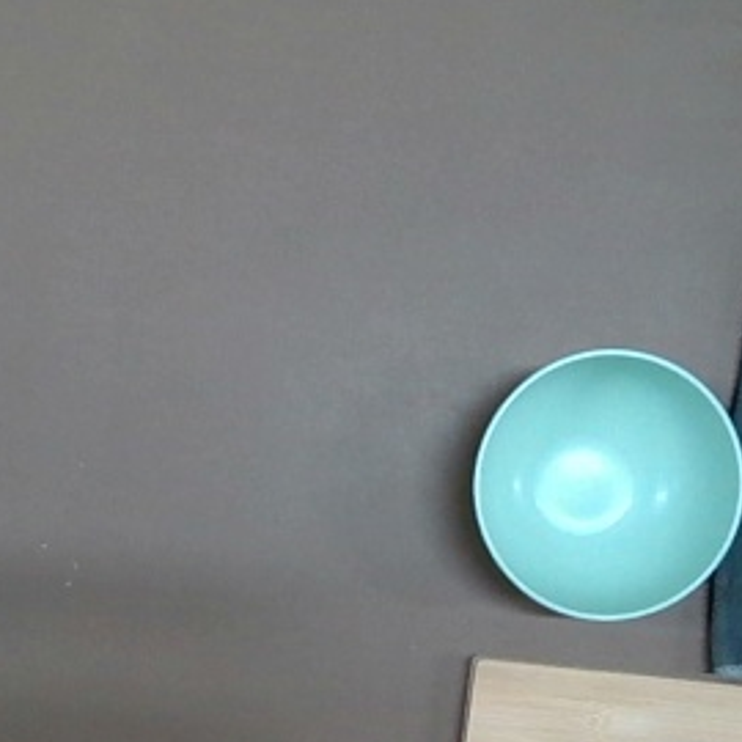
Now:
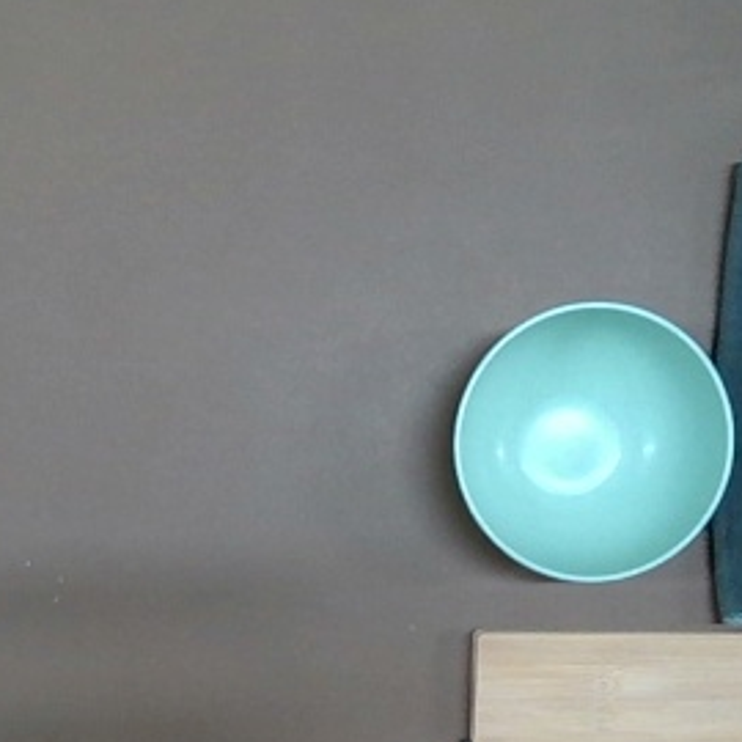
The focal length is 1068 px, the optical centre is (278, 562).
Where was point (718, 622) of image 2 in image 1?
[710, 671]
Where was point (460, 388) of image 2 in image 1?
[485, 420]
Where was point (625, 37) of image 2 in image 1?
[677, 97]
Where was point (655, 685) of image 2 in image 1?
[643, 727]
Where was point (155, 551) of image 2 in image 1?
[170, 546]
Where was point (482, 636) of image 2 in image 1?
[480, 662]
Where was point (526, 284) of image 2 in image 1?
[558, 325]
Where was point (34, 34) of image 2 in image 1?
[106, 32]
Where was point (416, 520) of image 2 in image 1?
[428, 543]
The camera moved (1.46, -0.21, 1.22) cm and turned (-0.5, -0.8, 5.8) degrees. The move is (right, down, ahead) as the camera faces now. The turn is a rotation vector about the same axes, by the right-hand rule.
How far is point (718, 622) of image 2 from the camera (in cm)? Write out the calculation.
Same point in image 1: (710, 671)
Lens distortion: small
Without the rotation = (710, 671) rotated by (0.5, 0.8, -5.8) degrees = (736, 617)
Parallax in x = 736 - 718 = 18 px
Pixels from centre = 736 - 278 = 458 px
Depth = (focal length · move right - pixels from centre · move ahead) / parallax = (1068 · 1.46 - 458 · 1.22) / 18 = (1559.28 - 558.76) / 18 = 1000.52 / 18 = 55.6 cm
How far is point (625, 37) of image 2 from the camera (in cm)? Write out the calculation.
Same point in image 1: (677, 97)
Lens distortion: small
Without the rotation = (677, 97) rotated by (0.5, 0.8, -5.8) degrees = (646, 44)
Parallax in x = 646 - 625 = 21 px
Pixels from centre = 646 - 278 = 368 px
Depth = (focal length · move right - pixels from centre · move ahead) / parallax = (1068 · 1.46 - 368 · 1.22) / 21 = (1559.28 - 448.96) / 21 = 1110.32 / 21 = 52.9 cm
